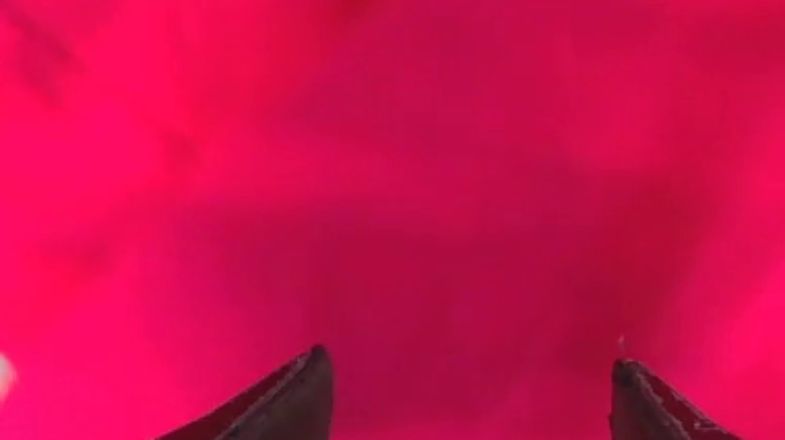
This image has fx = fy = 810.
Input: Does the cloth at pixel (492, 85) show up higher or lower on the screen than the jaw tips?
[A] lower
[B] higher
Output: B
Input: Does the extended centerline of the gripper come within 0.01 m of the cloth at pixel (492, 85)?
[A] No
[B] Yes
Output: A
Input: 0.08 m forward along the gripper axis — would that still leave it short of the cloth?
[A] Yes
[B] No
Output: B
